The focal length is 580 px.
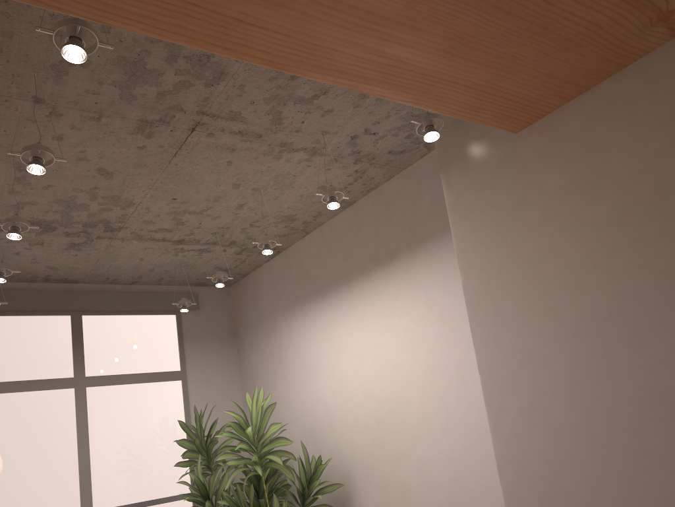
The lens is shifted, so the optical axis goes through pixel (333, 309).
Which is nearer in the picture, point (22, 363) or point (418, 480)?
point (418, 480)

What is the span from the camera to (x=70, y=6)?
1448 mm

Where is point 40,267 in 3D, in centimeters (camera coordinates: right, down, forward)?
(-252, -37, 501)

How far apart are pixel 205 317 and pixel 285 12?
494 cm

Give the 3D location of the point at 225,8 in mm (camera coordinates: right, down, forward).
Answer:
(-281, -791, 1526)

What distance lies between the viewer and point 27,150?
2422mm

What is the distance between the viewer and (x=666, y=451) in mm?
1976

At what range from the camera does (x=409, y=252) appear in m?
4.09

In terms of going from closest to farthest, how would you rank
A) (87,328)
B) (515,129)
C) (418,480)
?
(515,129) < (418,480) < (87,328)

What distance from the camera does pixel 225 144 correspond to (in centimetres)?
343

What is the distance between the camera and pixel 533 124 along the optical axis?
2406 mm

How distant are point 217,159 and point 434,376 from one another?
1971 millimetres

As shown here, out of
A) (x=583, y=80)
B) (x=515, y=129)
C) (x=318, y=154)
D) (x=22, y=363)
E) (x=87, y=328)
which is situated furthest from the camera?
(x=87, y=328)

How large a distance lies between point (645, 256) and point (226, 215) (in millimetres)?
3153

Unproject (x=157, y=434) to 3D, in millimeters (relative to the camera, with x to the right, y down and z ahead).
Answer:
(-1719, 1208, 5679)

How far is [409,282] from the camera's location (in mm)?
4082

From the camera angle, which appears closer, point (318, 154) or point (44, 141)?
point (44, 141)

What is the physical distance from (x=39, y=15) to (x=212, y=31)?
3.61ft

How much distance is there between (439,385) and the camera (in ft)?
12.6

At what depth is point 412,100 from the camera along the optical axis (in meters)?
2.10

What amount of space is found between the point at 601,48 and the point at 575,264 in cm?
76

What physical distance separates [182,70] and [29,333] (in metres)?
3.54

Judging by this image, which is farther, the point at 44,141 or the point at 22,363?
the point at 22,363
